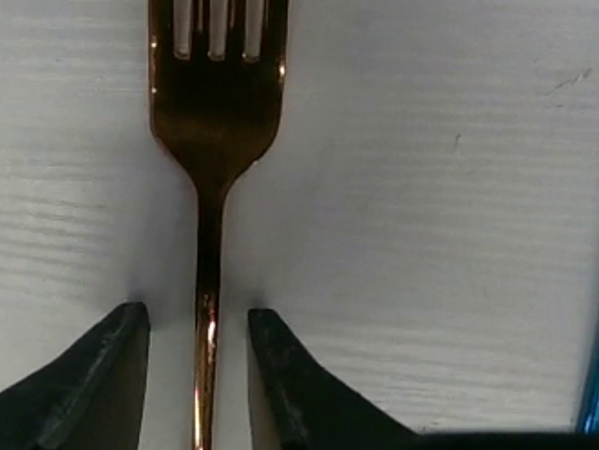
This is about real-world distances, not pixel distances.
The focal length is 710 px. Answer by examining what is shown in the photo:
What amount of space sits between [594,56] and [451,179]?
3.2 cm

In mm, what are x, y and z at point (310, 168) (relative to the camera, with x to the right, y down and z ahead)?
(2, -10, 134)

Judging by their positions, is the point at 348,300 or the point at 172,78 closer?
the point at 172,78

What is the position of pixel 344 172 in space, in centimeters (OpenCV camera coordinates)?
(0.8, -1.0, 13.5)

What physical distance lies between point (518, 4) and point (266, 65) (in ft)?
0.141

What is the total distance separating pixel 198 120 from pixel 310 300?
4.6 cm

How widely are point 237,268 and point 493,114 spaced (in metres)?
0.056

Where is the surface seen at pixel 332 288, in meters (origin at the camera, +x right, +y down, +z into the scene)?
(0.006, 0.013, 0.146)

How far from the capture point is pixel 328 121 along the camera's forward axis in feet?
0.425

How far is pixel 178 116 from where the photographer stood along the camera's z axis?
124mm

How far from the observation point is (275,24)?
0.118m

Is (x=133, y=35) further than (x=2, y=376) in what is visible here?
No

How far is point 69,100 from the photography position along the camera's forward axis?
12.3 centimetres

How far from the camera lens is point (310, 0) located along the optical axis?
0.119 meters

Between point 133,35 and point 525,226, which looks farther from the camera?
point 525,226

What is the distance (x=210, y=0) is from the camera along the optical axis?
0.385ft

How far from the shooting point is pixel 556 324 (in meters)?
0.155

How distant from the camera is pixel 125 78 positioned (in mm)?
123

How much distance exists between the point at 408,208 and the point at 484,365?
1.72 inches

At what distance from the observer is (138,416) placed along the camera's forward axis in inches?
5.31

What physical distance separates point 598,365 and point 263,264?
77mm
